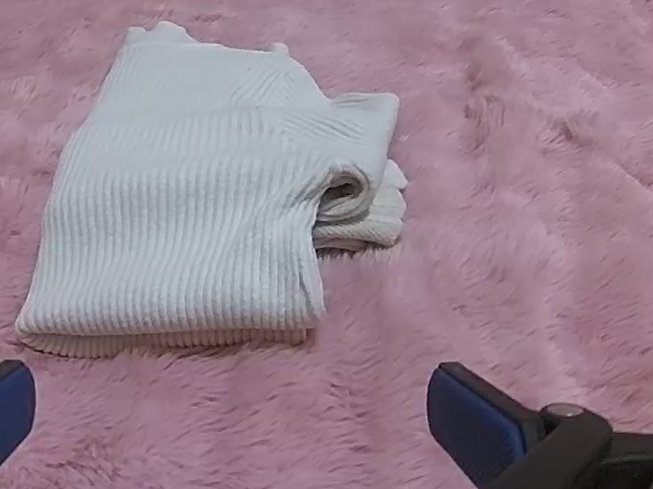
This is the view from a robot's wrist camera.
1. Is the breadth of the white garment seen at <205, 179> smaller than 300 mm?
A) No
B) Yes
B)
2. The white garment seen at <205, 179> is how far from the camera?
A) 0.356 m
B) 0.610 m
A)
